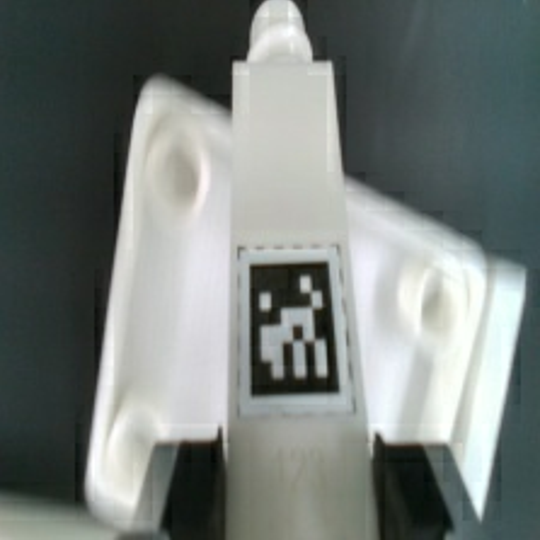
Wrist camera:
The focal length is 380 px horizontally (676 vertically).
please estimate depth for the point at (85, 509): Approx. 25.5 cm.
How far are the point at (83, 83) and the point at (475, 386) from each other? Approx. 26.7 cm.
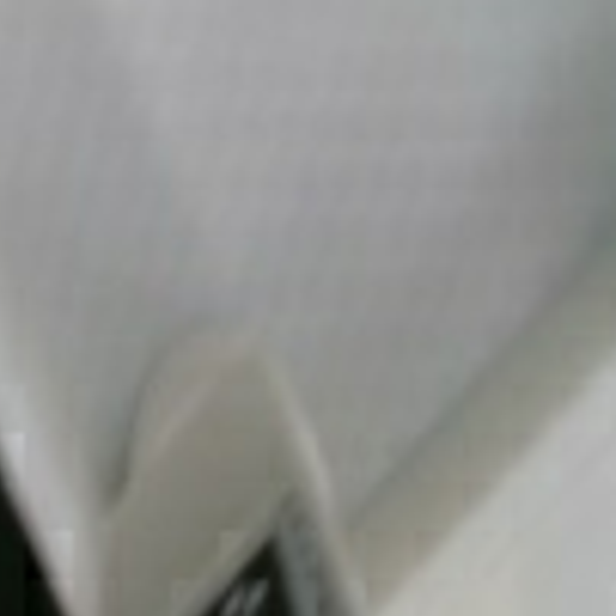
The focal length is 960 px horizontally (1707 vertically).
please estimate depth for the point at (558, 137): Approx. 18.3 cm.
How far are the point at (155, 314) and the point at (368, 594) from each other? Approx. 4.8 cm.
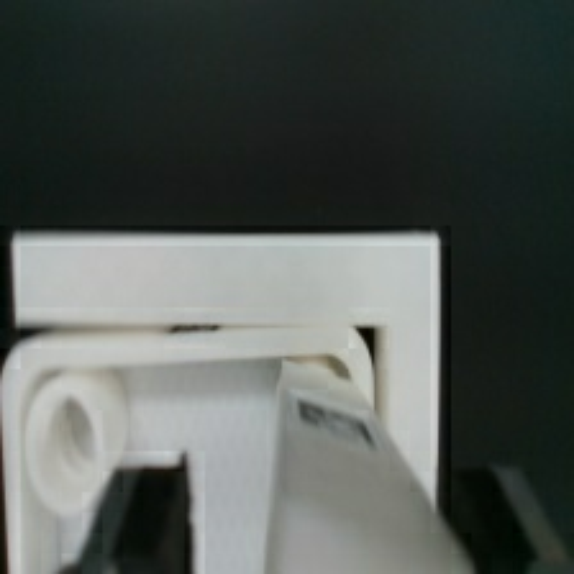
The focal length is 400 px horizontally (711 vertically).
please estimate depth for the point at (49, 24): Approx. 18.3 cm.
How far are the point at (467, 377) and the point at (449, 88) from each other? Approx. 7.6 cm.
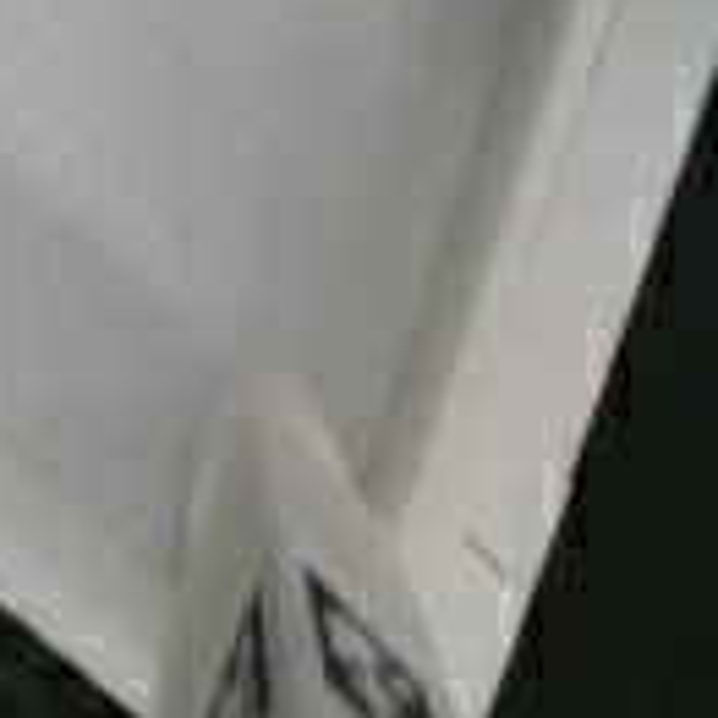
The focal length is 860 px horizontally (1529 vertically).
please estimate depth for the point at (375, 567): Approx. 12.5 cm.
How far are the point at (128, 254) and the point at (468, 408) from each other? Approx. 7.1 cm.
